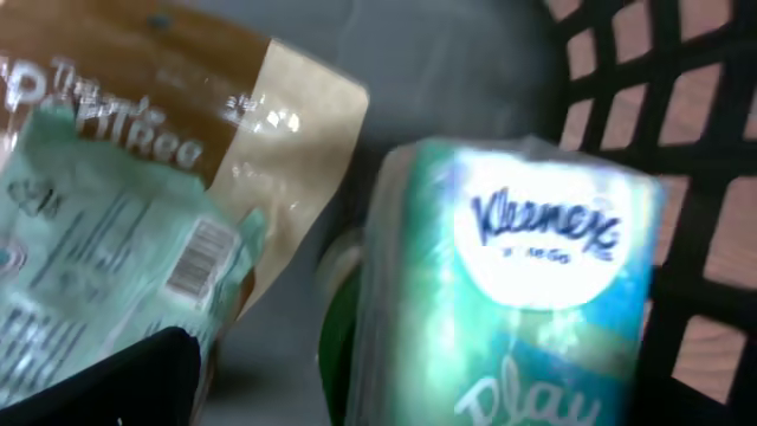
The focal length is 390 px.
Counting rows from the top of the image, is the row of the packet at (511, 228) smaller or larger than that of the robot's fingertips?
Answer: smaller
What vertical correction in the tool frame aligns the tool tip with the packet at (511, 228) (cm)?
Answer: up: 4.4
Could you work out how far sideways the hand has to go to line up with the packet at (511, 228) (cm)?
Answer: right: 2.1
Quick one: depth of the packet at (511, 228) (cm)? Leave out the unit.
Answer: 6.0
